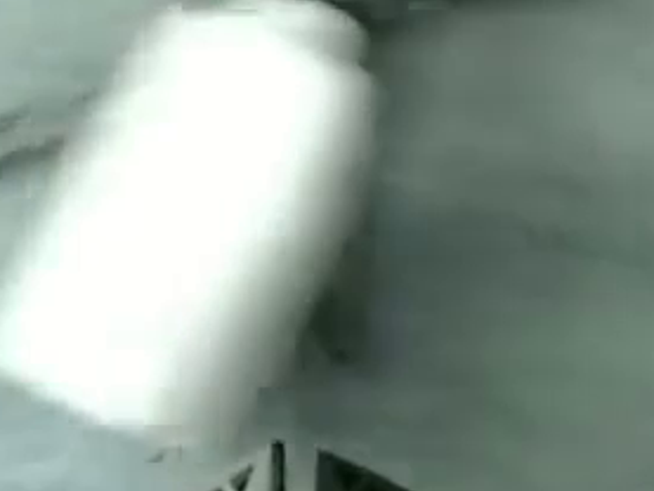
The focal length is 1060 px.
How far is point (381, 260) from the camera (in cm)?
14.6
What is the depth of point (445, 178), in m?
0.15
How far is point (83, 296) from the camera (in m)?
0.12
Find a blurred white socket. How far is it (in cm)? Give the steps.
Position in the image: (185, 218)
Endpoints: (95, 418), (300, 1)
Size in the image = √((300 - 95)² + (418 - 1)²) = 465 px
Actual size ≈ 5.6 cm
Depth = focal length × actual size / size in the image = 1060 × 5.6 / 465 = 12.8 cm
